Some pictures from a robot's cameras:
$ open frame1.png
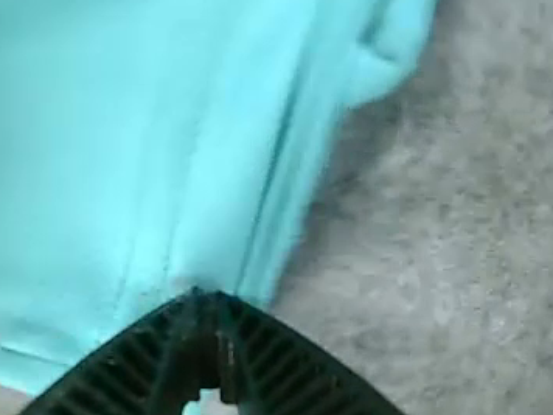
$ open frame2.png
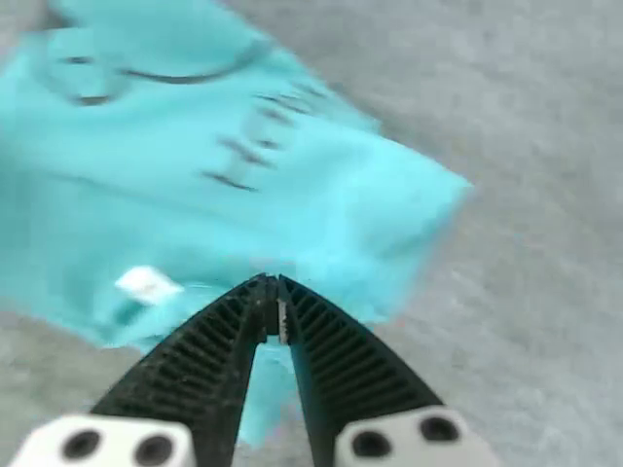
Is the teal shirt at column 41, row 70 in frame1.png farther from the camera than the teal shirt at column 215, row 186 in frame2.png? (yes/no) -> no
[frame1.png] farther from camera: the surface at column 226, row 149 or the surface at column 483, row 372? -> the surface at column 483, row 372
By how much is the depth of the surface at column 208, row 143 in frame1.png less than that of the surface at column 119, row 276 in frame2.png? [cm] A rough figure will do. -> 7 cm
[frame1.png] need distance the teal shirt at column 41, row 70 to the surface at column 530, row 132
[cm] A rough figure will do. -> about 9 cm
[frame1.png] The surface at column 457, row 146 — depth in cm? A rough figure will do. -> about 14 cm
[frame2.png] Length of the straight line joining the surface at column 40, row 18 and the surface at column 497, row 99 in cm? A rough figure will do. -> about 19 cm
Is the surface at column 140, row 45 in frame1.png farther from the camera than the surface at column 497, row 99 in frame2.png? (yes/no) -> no
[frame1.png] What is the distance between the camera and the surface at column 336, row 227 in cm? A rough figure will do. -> about 14 cm
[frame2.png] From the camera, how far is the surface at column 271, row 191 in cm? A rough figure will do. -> about 20 cm
